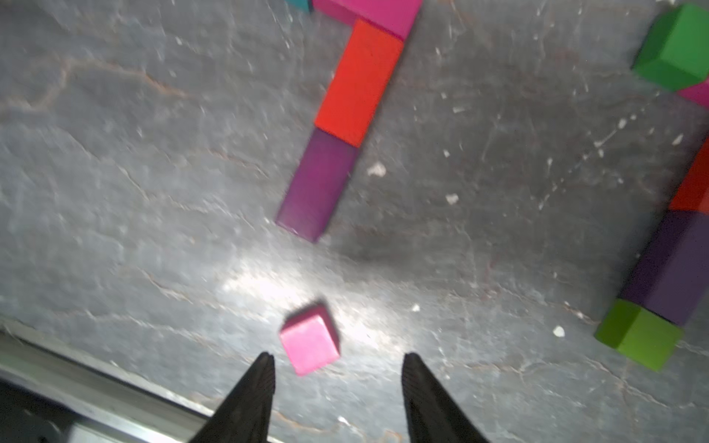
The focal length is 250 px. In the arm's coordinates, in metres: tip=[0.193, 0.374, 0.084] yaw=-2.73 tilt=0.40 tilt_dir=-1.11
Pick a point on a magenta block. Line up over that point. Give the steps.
Magenta block: pixel (308, 337)
Spot straight below the gripper: (347, 294)
Offset right in the image ≈ -0.024 m
Offset up in the image ≈ -0.021 m
Image right, in the arm's axes = (cos(yaw), sin(yaw)) = (cos(-2.73), sin(-2.73)) = (-0.916, -0.400)
Image up, in the arm's axes = (-sin(yaw), cos(yaw)) = (0.400, -0.916)
Move = offset right · image right + offset up · image up = -0.024 · (-0.916, -0.400) + (-0.021) · (0.400, -0.916) = (0.014, 0.029) m
New position = tip + move = (0.193, 0.374) + (0.014, 0.029) = (0.207, 0.403) m
Distance to move = √(0.014² + 0.029²) = 0.032 m
Already lined up (within 0.02 m)? 0.032 ≥ 0.02, so no
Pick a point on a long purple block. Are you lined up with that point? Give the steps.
Long purple block: pixel (328, 159)
Spot straight below the gripper: (347, 294)
Offset right in the image ≈ -0.011 m
Offset up in the image ≈ 0.082 m
Image right, in the arm's axes = (cos(yaw), sin(yaw)) = (cos(-2.73), sin(-2.73)) = (-0.916, -0.400)
Image up, in the arm's axes = (-sin(yaw), cos(yaw)) = (0.400, -0.916)
Move = offset right · image right + offset up · image up = -0.011 · (-0.916, -0.400) + 0.082 · (0.400, -0.916) = (0.043, -0.071) m
New position = tip + move = (0.193, 0.374) + (0.043, -0.071) = (0.236, 0.303) m
Distance to move = √(0.043² + (-0.071)²) = 0.083 m
Lined up (within 0.02 m)? 0.083 ≥ 0.02, so no
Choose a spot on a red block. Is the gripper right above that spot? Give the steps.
Red block: pixel (372, 51)
Spot straight below the gripper: (347, 294)
Offset right in the image ≈ 0.014 m
Offset up in the image ≈ 0.139 m
Image right, in the arm's axes = (cos(yaw), sin(yaw)) = (cos(-2.73), sin(-2.73)) = (-0.916, -0.400)
Image up, in the arm's axes = (-sin(yaw), cos(yaw)) = (0.400, -0.916)
Move = offset right · image right + offset up · image up = 0.014 · (-0.916, -0.400) + 0.139 · (0.400, -0.916) = (0.043, -0.133) m
New position = tip + move = (0.193, 0.374) + (0.043, -0.133) = (0.236, 0.241) m
Distance to move = √(0.043² + (-0.133)²) = 0.140 m
Lined up (within 0.02 m)? 0.140 ≥ 0.02, so no
